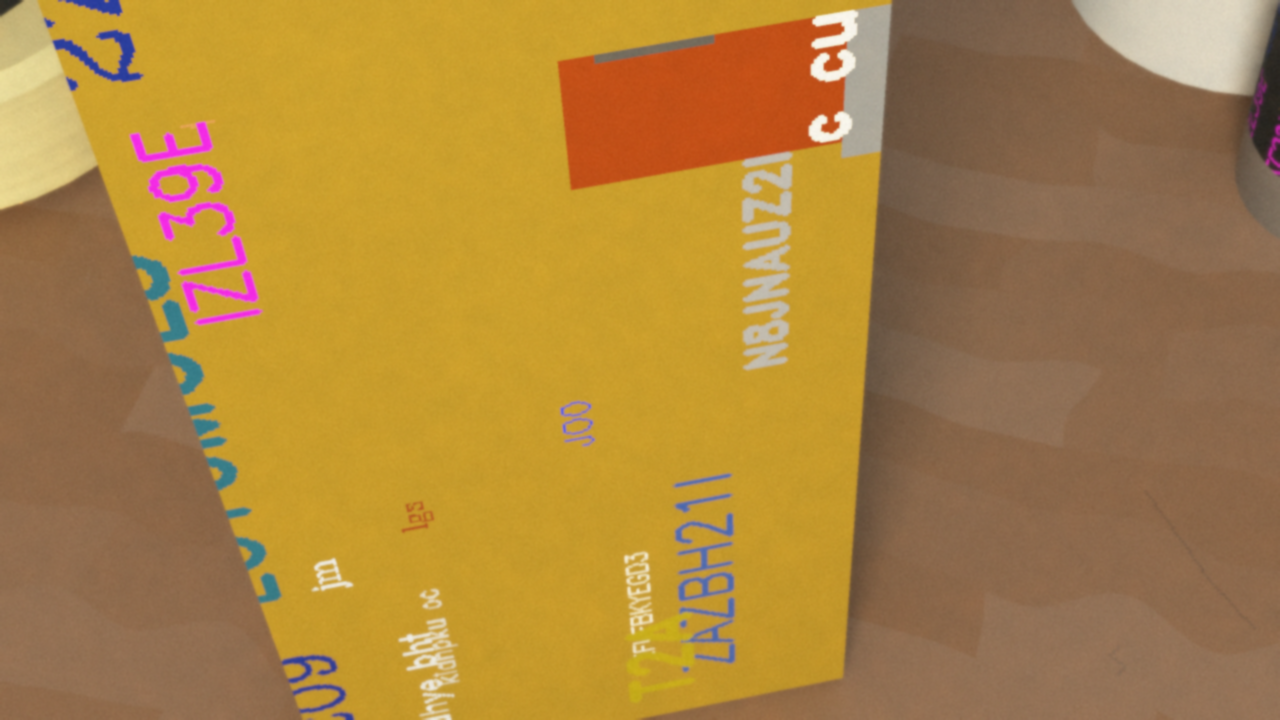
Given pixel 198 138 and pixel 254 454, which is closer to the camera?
pixel 198 138

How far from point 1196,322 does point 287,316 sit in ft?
0.689

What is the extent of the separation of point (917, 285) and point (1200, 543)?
7.7cm

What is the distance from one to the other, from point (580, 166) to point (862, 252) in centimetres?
4.3

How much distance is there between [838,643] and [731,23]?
14.3cm

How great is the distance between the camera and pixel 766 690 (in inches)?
13.45

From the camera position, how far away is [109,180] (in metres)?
0.221

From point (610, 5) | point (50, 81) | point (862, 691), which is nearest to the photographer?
point (610, 5)

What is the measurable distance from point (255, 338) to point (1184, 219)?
8.91 inches

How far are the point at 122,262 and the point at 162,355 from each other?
1.08 inches

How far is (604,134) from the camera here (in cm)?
23.1

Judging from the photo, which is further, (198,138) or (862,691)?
(862,691)

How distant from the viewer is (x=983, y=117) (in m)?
0.426

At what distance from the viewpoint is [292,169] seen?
22.5 cm

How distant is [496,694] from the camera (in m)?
0.325

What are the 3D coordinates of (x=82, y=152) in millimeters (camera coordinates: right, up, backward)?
(-117, 43, -419)

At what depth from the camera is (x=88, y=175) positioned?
0.427 m

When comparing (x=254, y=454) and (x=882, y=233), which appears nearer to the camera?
(x=254, y=454)

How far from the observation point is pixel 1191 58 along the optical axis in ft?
1.391

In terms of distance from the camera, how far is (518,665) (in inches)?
12.55

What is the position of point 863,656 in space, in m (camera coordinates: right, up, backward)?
(0.039, -0.051, -0.347)

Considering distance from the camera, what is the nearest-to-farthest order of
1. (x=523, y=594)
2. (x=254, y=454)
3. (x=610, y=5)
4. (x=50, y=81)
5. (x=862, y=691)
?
(x=610, y=5) < (x=254, y=454) < (x=523, y=594) < (x=862, y=691) < (x=50, y=81)

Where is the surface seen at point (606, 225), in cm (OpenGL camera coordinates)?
(-0.4, 1.6, -24.3)
